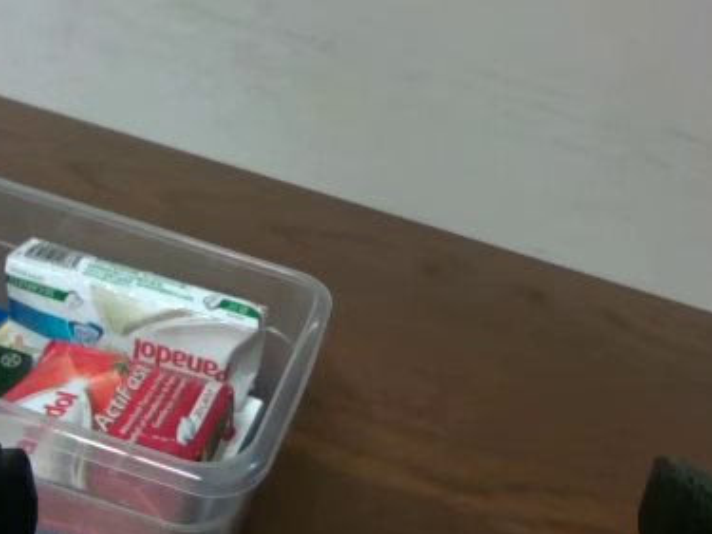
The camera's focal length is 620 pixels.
I'd like the distance from the camera to the spot at pixel [648, 103]. I need it in cm. Answer: 53.5 centimetres
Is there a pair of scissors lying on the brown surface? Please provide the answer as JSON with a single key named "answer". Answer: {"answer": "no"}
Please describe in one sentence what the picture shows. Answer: The picture shows a clear plastic container with several printed cartons inside, standing on a brown wood-grain surface beside a pale area, with dark gripper tips visible at the lower edges.
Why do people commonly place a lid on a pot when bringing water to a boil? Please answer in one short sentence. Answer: A lid traps heat and steam, so the water boils sooner.
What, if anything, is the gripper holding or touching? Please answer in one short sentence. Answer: The gripper does not appear to be holding or touching anything.
